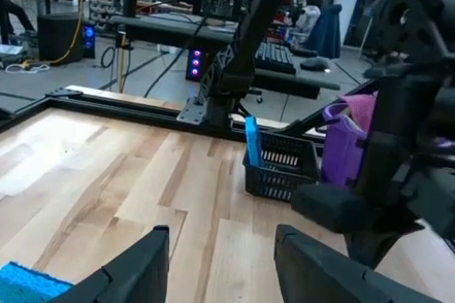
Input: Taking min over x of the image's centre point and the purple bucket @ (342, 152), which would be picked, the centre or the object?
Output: the centre
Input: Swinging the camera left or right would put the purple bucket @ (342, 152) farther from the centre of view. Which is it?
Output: left
